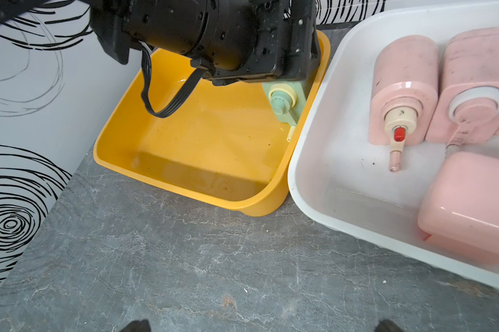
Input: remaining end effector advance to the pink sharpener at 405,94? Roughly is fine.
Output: about 16cm
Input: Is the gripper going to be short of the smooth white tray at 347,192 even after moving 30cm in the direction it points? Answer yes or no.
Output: no
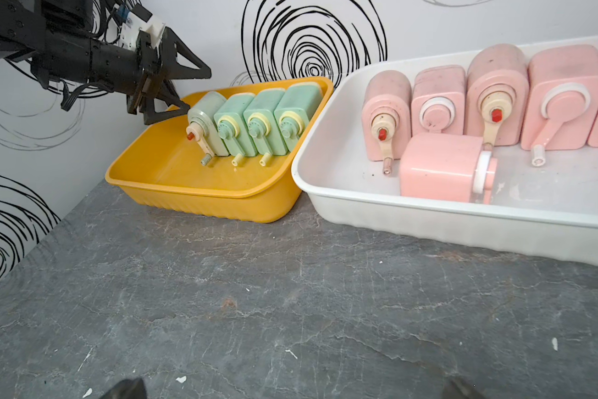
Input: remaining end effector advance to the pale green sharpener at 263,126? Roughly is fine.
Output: about 40cm
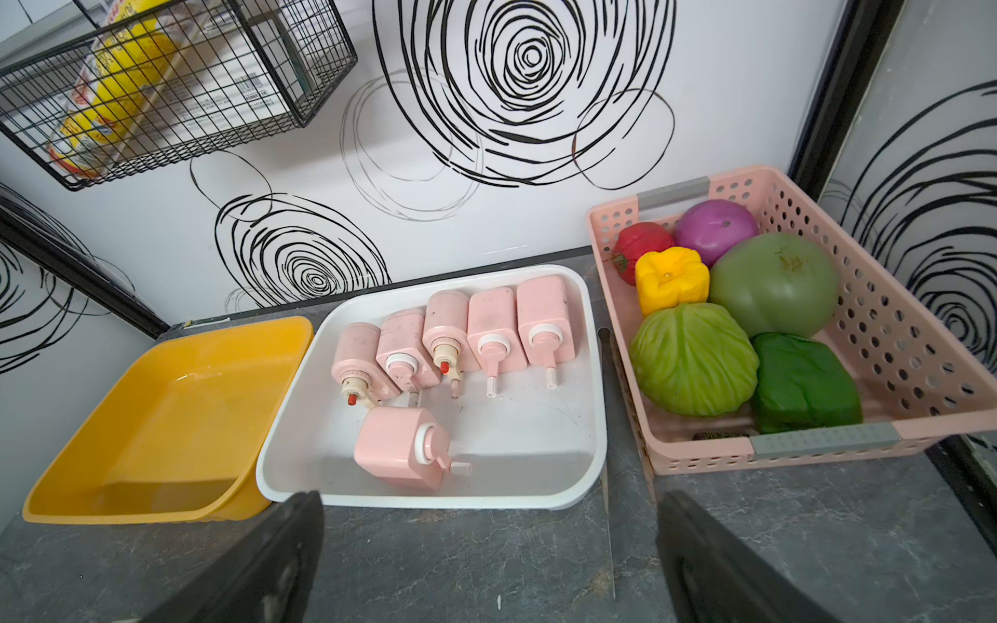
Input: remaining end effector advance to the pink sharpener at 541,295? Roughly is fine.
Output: about 28cm
